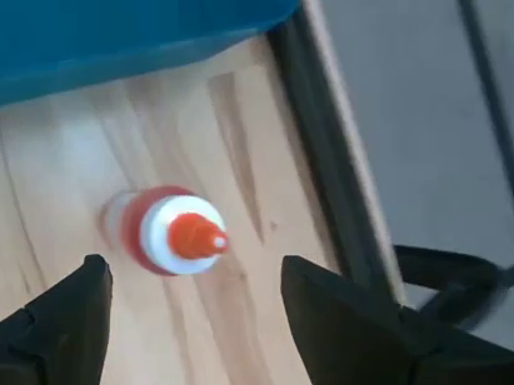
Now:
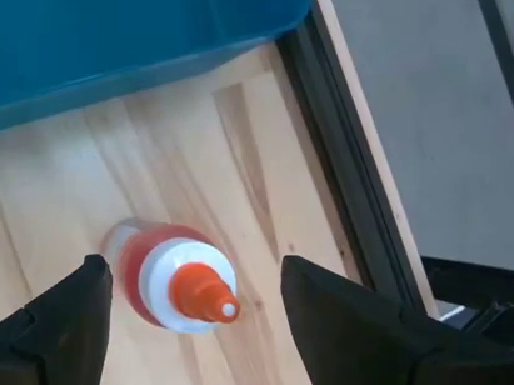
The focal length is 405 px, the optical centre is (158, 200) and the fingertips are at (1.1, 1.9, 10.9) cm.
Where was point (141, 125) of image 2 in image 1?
[141, 107]
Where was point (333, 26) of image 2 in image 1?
[320, 27]
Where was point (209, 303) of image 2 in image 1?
[202, 239]
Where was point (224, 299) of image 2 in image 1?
[215, 234]
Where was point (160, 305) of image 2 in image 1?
[159, 249]
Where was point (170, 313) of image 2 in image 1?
[168, 255]
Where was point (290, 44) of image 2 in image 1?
[280, 37]
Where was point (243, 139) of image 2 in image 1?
[233, 127]
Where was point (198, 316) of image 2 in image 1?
[193, 255]
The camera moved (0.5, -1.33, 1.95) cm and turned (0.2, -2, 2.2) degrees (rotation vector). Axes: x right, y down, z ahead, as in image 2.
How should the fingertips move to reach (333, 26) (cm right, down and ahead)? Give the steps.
Same point in image 1: (320, 27)
Lens distortion: small
Without the rotation = (320, 27) rotated by (-0.2, 2, -2.2) degrees = (330, 20)
Shift in y = 20 − 26 = -6 px, too small to triangulate
Depth ≈ 22.6 cm
Right of the camera ≈ 9.9 cm
Down from the camera ≈ -9.8 cm
From the fingertips = (right, down, depth) − fingertips = (9.9, -9.8, 22.6) − (1.1, 1.9, 10.9) = (8.8, -11.7, 11.7) cm
Would closing now pinch that exact spot? no
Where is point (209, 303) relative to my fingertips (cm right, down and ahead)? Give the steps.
Same point in image 1: (202, 239)
Lens distortion: small
Without the rotation = (202, 239) rotated by (-0.2, 2, -2.2) degrees = (218, 239)
Shift in y = 239 − 303 = -64 px
Pixels from centre = 239 − 200 = 39 px
Depth = (focal length × move down − pixels from centre × move ahead) ÷ shift = (405 × (-1.33) − 39 × 1.95) ÷ (-64) = (-538.65 − 76.05) ÷ (-64) = -614.7 ÷ (-64) = 9.6 cm
Right of the camera = (x − centre x) × depth ÷ focal length = (209 − 158) × 9.6 ÷ 405 = 1.2 cm
Down from the camera = (y − centre y) × depth ÷ focal length = (303 − 200) × 9.6 ÷ 405 = 2.4 cm
From the fingertips = (right, down, depth) − fingertips = (1.2, 2.4, 9.6) − (1.1, 1.9, 10.9) = (0.1, 0.5, -1.3) cm
Would closing now pinch that exact spot? yes
